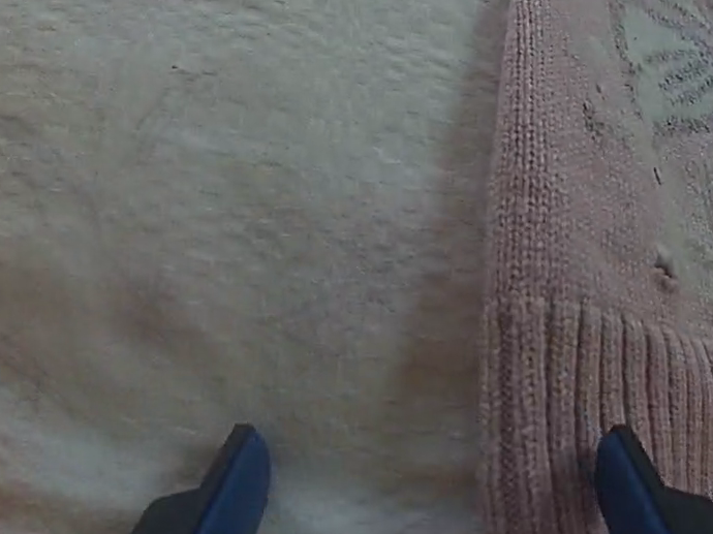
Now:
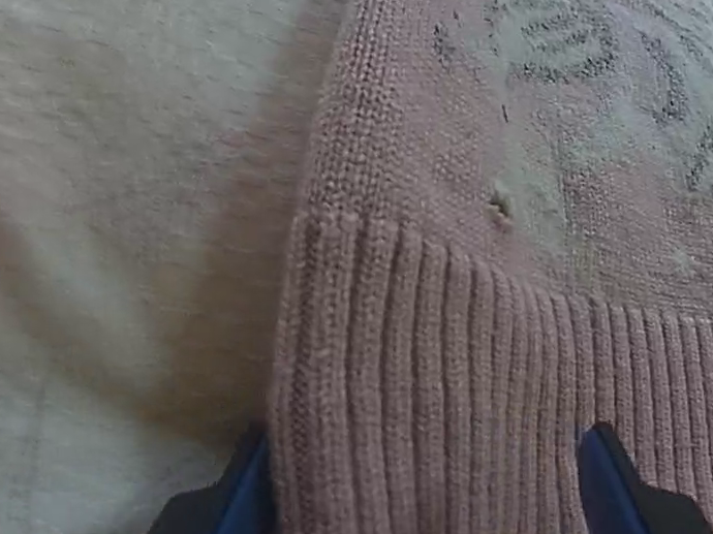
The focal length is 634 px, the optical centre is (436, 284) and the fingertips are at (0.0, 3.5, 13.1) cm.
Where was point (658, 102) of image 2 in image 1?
out of view
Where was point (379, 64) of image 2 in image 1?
[541, 152]
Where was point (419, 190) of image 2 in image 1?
[592, 267]
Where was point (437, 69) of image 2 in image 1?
[591, 146]
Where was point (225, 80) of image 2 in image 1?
[397, 182]
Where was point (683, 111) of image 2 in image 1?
out of view
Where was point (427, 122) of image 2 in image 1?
[590, 200]
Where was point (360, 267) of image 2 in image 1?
[551, 346]
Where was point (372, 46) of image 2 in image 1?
[531, 135]
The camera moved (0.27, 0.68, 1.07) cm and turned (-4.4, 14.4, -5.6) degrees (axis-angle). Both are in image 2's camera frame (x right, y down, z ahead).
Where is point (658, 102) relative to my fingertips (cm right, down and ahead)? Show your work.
Match in image 1: out of view, so can't triangulate
Depth by eye ≈ 24.2 cm
Right of the camera ≈ 9.1 cm
Down from the camera ≈ -7.5 cm
From the fingertips = (right, down, depth) - fingertips = (9.1, -7.5, 24.2) - (0.0, 3.5, 13.1) = (9.1, -11.0, 11.1) cm
Between the fingers? no
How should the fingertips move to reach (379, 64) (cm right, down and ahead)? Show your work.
Match in image 1: (541, 152)
Lens distortion: too large to triangulate
Depth by eye ≈ 13.4 cm
Right of the camera ≈ -1.3 cm
Down from the camera ≈ -4.9 cm
From the fingertips = (right, down, depth) - fingertips = (-1.3, -4.9, 13.4) - (0.0, 3.5, 13.1) = (-1.3, -8.4, 0.3) cm
Between the fingers? no
